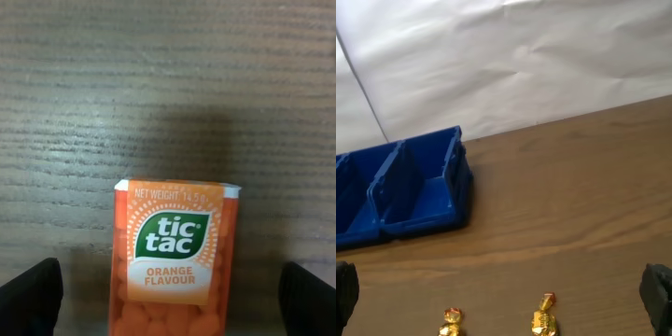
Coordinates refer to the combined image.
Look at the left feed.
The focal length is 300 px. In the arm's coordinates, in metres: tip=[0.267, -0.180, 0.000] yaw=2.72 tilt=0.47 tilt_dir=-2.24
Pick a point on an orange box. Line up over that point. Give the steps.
Orange box: pixel (175, 271)
Going straight down, the gripper lands at: (164, 280)
Offset right in the image ≈ 0.002 m
Offset up in the image ≈ 0.011 m
Image right, in the arm's axes = (cos(yaw), sin(yaw)) = (cos(2.72), sin(2.72)) = (-0.912, 0.409)
Image up, in the arm's axes = (-sin(yaw), cos(yaw)) = (-0.409, -0.912)
Move = offset right × image right + offset up × image up = 0.002 × (-0.912, 0.409) + 0.011 × (-0.409, -0.912) = (-0.006, -0.009) m
Goal = tip + move = (0.267, -0.180) + (-0.006, -0.009) = (0.261, -0.189) m
Distance to move = √((-0.006)² + (-0.009)²) = 0.011 m
Already lined up (within 0.02 m)? 0.011 < 0.02, so yes
